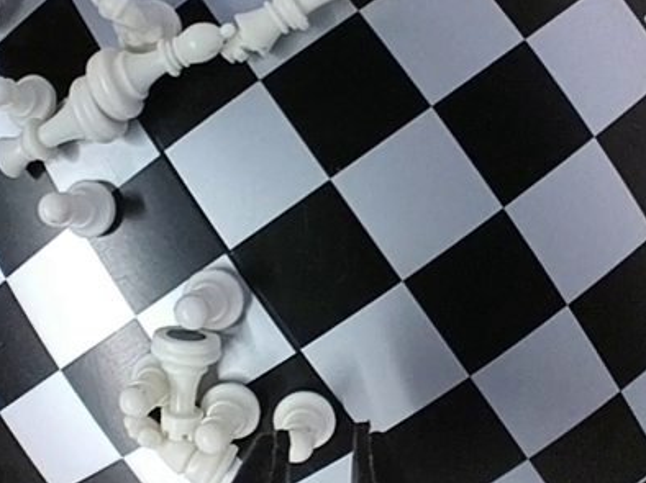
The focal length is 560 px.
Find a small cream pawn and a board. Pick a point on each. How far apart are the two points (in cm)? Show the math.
Small cream pawn: at (212, 302), depth ≈ 13.1 cm
Board: at (486, 194), depth ≈ 13.8 cm
Difference in the image plane ≈ 7.2 cm
Depth difference = 13.8 − 13.1 = 0.7 cm
Distance = √(difference in the image plane² + depth difference²) = √(7.2² + 0.7²) = 7.2 cm
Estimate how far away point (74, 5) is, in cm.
15.1
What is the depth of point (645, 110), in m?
0.13
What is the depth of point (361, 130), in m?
0.14
